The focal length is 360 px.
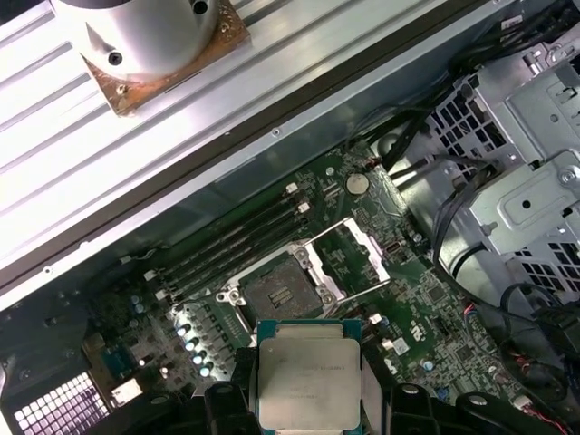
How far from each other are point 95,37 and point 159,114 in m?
0.083

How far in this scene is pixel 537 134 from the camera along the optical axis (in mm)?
253

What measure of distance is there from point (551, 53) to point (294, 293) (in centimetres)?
26.0

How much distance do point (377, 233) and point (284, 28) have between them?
0.229 meters

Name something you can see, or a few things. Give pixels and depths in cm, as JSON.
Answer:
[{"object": "thin silver-framed cpu cover", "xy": [355, 256], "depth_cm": 32.9}]

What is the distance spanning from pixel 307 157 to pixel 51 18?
314mm

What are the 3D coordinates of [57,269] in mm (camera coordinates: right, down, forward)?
(-119, 25, 184)

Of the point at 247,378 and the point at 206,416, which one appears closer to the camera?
the point at 206,416

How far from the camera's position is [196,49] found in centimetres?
34.6

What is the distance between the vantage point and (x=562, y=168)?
0.250m

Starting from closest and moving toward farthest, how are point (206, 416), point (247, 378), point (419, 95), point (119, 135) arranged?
1. point (206, 416)
2. point (247, 378)
3. point (419, 95)
4. point (119, 135)

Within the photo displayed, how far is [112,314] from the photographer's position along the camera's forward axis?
328 mm

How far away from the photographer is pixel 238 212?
13.08 inches

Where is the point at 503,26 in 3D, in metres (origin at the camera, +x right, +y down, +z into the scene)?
(0.151, -0.136, 0.249)

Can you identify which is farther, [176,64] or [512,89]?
[176,64]

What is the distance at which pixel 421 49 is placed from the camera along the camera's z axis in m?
0.187

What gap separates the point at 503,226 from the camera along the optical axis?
0.815ft

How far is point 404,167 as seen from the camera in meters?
0.352
